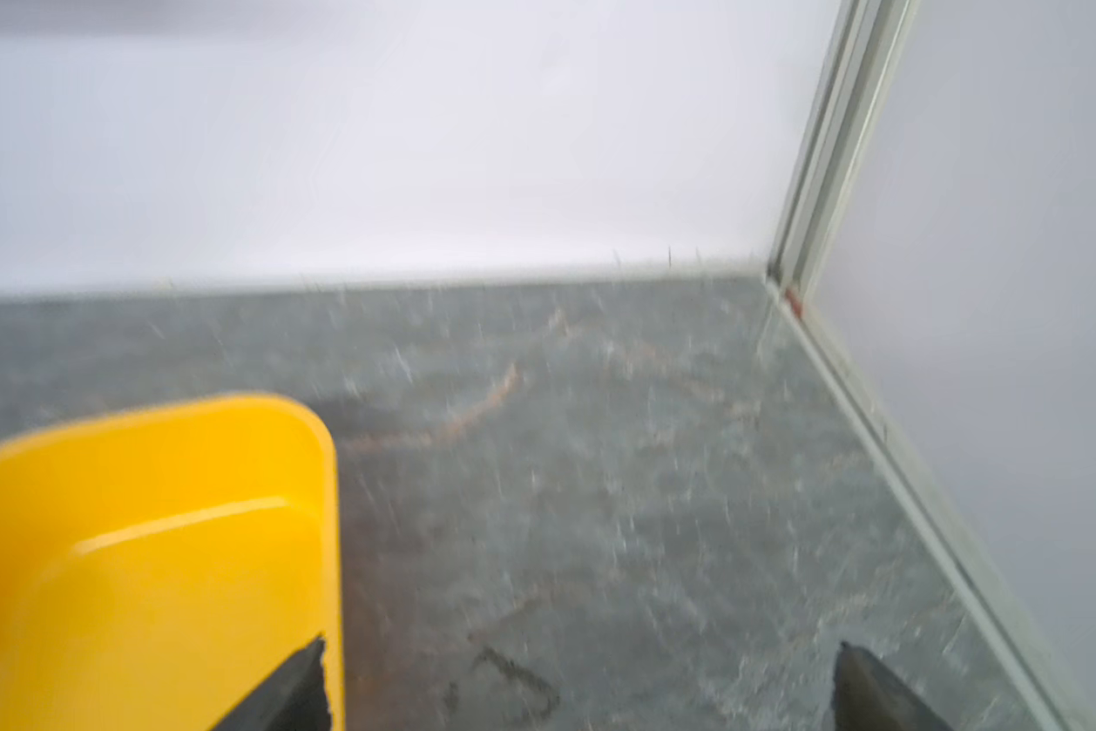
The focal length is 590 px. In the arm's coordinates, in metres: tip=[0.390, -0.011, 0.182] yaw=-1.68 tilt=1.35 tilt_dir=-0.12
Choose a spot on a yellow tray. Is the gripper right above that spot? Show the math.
Yellow tray: pixel (95, 613)
Going straight down, the gripper lands: below the image
Error right in the image: about -0.212 m
Error up in the image: about 0.093 m
Image right, in the arm's axes = (cos(yaw), sin(yaw)) = (cos(-1.68), sin(-1.68)) = (-0.109, -0.994)
Image up, in the arm's axes = (-sin(yaw), cos(yaw)) = (0.994, -0.109)
Move = error right * image right + error up * image up = -0.212 * (-0.109, -0.994) + 0.093 * (0.994, -0.109) = (0.116, 0.201) m
Goal = tip + move = (0.390, -0.011) + (0.116, 0.201) = (0.506, 0.190) m
Length of the move = sqrt(0.116^2 + 0.201^2) = 0.232 m
Lined up (within 0.02 m)? 0.232 >= 0.02, so no
